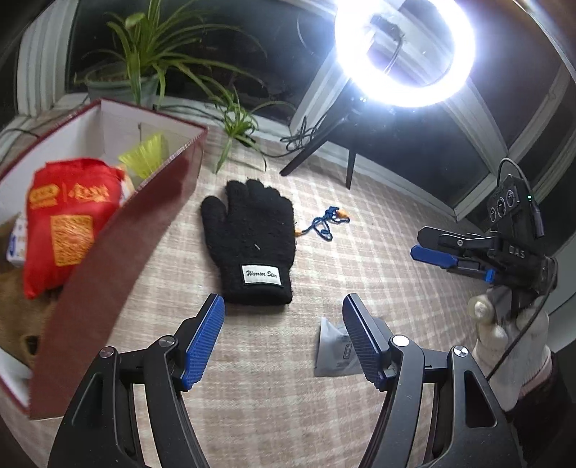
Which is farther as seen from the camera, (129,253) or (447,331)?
(447,331)

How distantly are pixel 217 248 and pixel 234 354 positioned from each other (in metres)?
0.11

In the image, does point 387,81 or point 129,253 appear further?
point 387,81

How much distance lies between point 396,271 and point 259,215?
28.1cm

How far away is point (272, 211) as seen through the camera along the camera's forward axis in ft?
0.97

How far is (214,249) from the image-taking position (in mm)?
236

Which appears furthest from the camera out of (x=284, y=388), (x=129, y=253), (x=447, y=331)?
(x=447, y=331)

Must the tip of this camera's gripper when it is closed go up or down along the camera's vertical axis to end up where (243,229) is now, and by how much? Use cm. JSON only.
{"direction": "up", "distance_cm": 4.8}

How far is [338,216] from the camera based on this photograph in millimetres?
391

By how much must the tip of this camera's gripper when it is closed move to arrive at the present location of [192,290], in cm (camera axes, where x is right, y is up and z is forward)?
(-9.4, -1.6, 8.2)

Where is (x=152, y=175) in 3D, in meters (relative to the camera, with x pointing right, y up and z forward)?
(-0.101, 0.050, 0.145)

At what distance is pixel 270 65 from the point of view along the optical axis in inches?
13.90

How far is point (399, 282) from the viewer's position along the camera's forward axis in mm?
373

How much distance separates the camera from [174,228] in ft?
0.80

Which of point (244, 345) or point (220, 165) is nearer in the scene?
point (244, 345)

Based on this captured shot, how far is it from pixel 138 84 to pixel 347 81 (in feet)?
1.20

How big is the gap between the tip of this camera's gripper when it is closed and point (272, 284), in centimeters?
9.5

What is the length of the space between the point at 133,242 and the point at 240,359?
14.6cm

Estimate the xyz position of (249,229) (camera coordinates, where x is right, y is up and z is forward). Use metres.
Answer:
(-0.042, 0.014, 0.271)

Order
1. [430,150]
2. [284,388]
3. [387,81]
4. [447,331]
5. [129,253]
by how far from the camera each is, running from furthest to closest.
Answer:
1. [430,150]
2. [447,331]
3. [387,81]
4. [284,388]
5. [129,253]

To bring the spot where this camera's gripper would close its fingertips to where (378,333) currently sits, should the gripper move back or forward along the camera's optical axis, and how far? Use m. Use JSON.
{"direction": "back", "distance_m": 0.051}

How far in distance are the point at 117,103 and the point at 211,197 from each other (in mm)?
191

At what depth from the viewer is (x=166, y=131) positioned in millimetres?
213

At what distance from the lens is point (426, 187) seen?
0.70m

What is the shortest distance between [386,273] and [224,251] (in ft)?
0.94

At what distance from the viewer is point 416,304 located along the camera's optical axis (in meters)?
0.36

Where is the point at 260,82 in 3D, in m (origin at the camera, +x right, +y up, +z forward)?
(-0.049, 0.335, 0.385)
